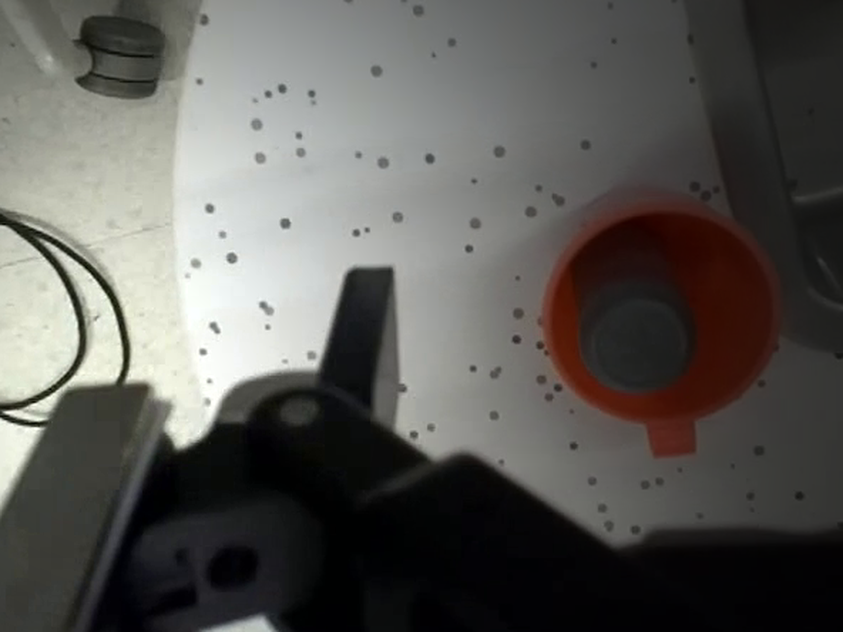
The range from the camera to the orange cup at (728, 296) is 24.3 centimetres.
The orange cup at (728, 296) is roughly 5.4 centimetres across.
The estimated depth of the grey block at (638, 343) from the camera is 22.7 centimetres.
